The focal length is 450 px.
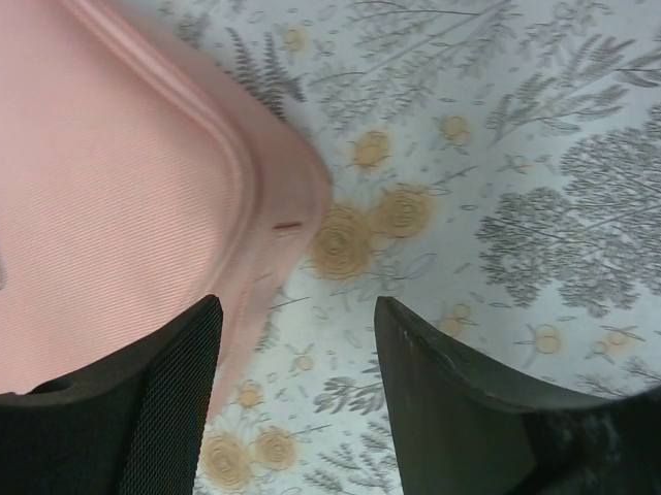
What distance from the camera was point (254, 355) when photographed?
28.5 centimetres

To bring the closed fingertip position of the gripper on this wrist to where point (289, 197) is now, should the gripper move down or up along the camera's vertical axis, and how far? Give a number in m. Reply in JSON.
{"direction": "up", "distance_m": 0.043}

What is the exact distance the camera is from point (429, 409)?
92 mm

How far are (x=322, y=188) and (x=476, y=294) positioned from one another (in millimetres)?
102

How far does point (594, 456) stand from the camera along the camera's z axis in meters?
0.046

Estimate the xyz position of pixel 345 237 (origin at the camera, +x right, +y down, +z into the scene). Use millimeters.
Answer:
(8, -6, 261)

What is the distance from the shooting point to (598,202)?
220 mm

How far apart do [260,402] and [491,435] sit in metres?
0.246

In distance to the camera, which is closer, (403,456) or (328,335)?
(403,456)

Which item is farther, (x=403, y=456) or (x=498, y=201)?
(x=498, y=201)

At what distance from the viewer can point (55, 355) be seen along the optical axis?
0.666ft

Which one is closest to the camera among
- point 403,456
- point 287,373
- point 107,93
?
point 403,456

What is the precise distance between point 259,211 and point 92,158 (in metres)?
0.076

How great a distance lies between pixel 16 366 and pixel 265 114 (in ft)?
0.594

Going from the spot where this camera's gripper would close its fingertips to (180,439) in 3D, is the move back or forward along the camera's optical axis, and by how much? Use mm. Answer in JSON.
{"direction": "back", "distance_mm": 49}

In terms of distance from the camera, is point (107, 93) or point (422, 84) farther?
point (422, 84)

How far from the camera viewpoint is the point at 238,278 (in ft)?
0.643

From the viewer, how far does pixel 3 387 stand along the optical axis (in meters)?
0.218

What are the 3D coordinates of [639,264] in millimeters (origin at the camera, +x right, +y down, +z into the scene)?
(144, 8, 216)

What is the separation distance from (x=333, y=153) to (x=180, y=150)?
106 mm

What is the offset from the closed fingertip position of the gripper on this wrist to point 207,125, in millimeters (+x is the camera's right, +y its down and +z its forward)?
(-38, -68, 25)

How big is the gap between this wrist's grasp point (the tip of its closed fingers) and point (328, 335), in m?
0.124

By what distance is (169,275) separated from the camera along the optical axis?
0.591ft

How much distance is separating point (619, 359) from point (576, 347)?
1.8 centimetres

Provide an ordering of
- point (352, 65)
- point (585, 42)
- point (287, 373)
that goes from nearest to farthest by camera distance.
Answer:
point (585, 42)
point (352, 65)
point (287, 373)

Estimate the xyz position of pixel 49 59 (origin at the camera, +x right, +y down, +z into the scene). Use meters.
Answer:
(-0.126, -0.085, 0.191)

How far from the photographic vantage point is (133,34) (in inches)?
7.42
